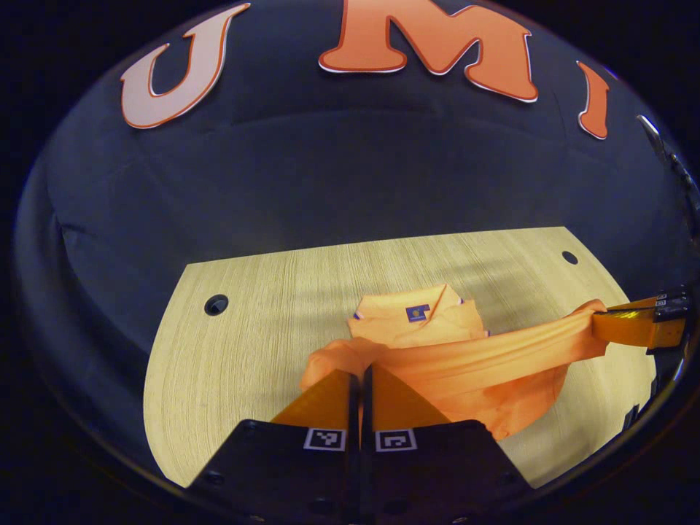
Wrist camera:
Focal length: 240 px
Is it the case that pixel (301, 170) lies farther from the camera than pixel (253, 399)? Answer: yes
Determine whether pixel (328, 308) is located at a distance greater than 0.2 metres from the camera. Answer: yes
In terms of distance to the camera, which is greater: pixel (491, 340) or pixel (364, 156)? Answer: pixel (364, 156)
Which object has the greater depth, pixel (244, 350) or pixel (221, 420)? Answer: pixel (244, 350)
